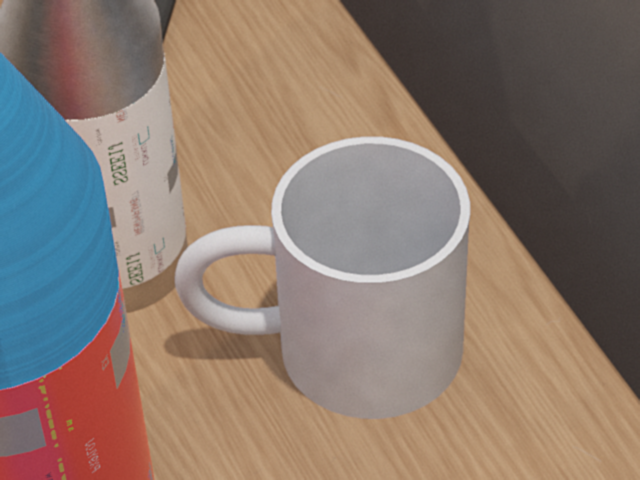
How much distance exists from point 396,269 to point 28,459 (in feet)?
0.73

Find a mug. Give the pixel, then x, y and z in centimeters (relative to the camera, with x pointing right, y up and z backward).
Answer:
(346, 317), at (0.9, -2.7, -63.7)

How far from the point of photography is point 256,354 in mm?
701

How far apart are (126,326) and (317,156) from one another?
14.2 centimetres

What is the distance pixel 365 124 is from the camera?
78.1cm

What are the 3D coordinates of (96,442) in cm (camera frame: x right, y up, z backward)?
(-6.6, -5.9, -54.3)

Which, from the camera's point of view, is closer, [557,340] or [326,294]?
[326,294]

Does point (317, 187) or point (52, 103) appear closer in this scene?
point (52, 103)

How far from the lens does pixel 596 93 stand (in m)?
0.77

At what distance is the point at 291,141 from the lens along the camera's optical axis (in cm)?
77.6

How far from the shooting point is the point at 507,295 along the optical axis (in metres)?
0.72

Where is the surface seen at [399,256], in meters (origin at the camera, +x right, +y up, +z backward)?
(0.030, -0.006, -0.708)

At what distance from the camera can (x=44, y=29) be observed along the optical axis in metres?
0.62

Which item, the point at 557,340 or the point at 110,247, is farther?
the point at 557,340

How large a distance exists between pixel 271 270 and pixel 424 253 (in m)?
0.07

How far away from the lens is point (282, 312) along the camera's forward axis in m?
0.67

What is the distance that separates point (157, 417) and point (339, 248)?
3.71 inches

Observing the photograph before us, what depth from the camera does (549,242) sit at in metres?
0.87
